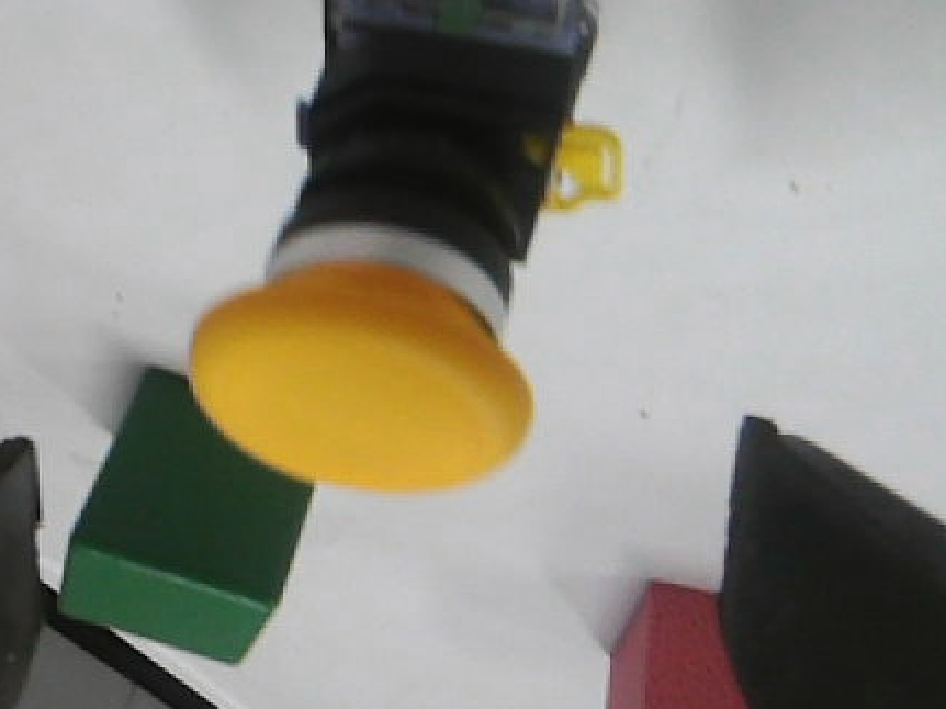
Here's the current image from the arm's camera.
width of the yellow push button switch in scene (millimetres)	34
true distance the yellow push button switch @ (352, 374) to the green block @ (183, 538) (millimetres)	150
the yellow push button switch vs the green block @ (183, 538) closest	yellow push button switch
